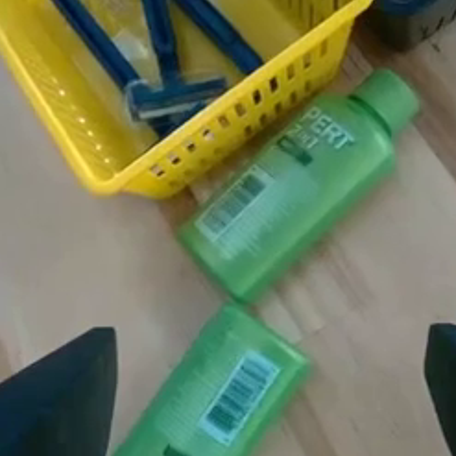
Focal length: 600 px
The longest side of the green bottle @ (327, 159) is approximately 3.8 inches.
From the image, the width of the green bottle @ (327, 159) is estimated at 1.5 inches.
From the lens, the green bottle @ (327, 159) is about 8.2 inches away.
